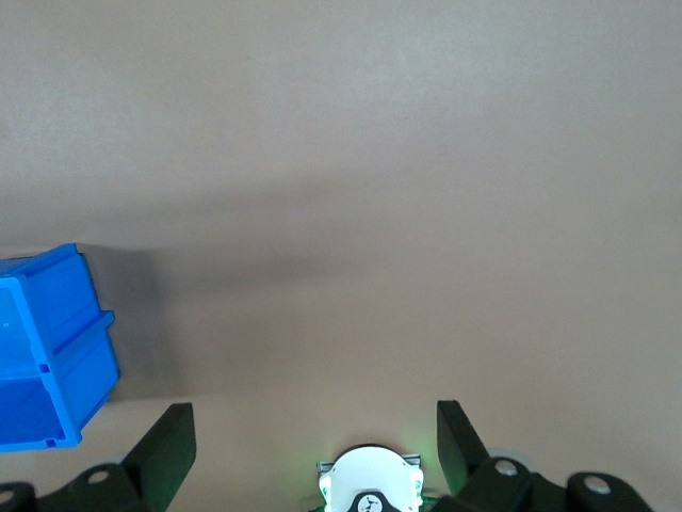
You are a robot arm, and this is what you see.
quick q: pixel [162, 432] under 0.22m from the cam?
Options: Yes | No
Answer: Yes
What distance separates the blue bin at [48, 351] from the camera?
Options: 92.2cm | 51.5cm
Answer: 51.5cm
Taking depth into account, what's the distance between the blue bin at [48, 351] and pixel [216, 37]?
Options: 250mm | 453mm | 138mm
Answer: 453mm
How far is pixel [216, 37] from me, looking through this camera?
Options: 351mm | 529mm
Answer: 529mm
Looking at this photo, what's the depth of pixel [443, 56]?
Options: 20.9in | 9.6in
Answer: 20.9in
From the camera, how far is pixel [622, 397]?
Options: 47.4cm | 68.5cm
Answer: 68.5cm
